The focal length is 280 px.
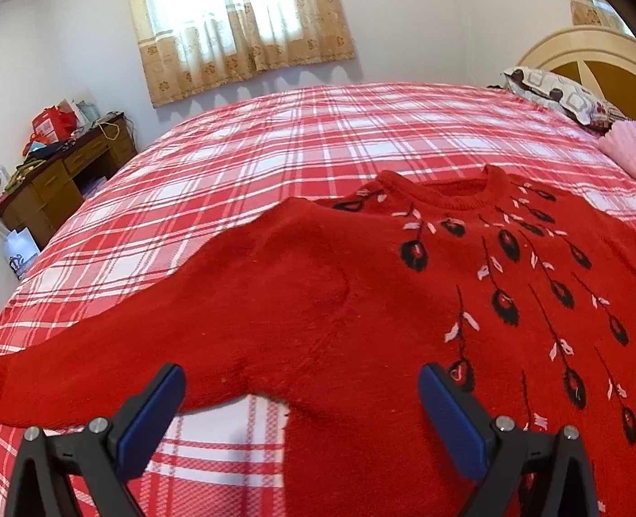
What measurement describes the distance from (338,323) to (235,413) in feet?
0.27

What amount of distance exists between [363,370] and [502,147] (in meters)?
0.43

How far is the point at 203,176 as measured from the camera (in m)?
0.40

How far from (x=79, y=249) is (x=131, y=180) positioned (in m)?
0.24

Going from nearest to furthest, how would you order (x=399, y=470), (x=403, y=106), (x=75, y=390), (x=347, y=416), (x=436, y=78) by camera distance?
(x=399, y=470)
(x=347, y=416)
(x=75, y=390)
(x=403, y=106)
(x=436, y=78)

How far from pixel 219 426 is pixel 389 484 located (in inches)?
3.83

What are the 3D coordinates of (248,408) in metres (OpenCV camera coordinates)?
(-0.039, 0.084, 0.137)

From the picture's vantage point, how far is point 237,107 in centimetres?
90.4

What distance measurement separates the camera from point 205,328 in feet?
0.57

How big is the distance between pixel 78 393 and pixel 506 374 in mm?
299

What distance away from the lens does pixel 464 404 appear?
7.3 centimetres

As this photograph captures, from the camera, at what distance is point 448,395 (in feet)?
0.26

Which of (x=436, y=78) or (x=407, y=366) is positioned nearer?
(x=407, y=366)

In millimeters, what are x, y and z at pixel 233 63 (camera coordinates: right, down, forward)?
(-541, -1352, 1493)

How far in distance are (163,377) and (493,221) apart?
271mm

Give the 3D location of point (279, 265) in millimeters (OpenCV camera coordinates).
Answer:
(-29, 5, 207)

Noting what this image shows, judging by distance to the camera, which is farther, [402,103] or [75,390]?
[402,103]

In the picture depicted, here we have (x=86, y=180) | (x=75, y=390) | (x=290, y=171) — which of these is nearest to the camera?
(x=75, y=390)

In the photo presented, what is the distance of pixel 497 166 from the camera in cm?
27.4

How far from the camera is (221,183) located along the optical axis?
0.36m

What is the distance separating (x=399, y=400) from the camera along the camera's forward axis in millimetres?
120

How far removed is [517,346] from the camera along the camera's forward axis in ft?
0.42
